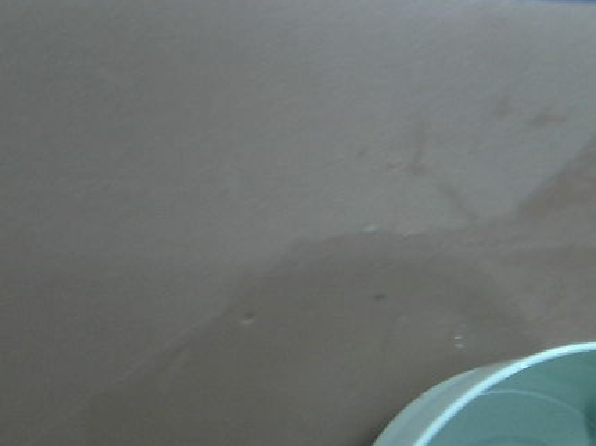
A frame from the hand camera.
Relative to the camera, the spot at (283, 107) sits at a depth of 17.9 centimeters.
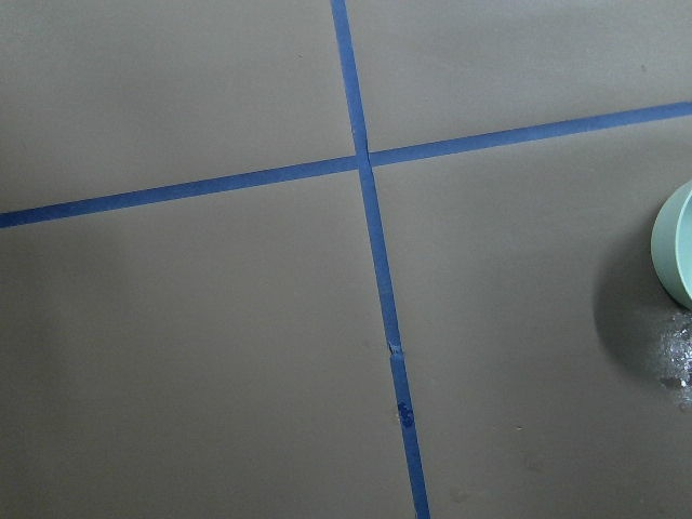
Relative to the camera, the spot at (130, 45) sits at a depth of 34.4 centimeters.
